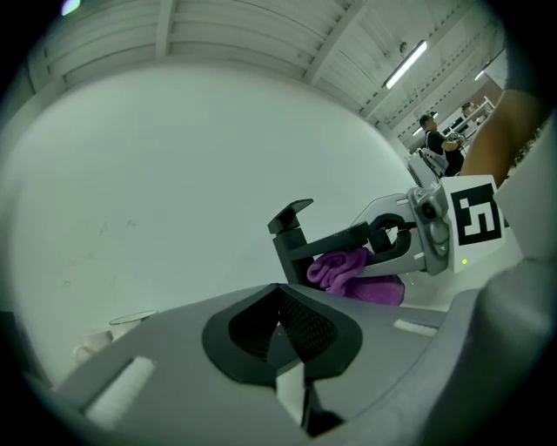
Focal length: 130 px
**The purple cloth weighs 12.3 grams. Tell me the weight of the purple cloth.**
The purple cloth weighs 12.3 grams.

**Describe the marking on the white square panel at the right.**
It has a black and white blocky square pattern, like a fiducial marker.

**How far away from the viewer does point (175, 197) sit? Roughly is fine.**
around 8 inches

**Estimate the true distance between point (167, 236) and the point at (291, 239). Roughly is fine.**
around 8 inches

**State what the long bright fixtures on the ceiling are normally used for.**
Lighting the room

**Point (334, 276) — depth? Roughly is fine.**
around 6 inches

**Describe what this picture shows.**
A fisheye view from a gripper shows its dark jaws over a grey surface, another gripper device beside a purple cloth, a white wall, and a person in the background.

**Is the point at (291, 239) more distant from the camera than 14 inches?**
no

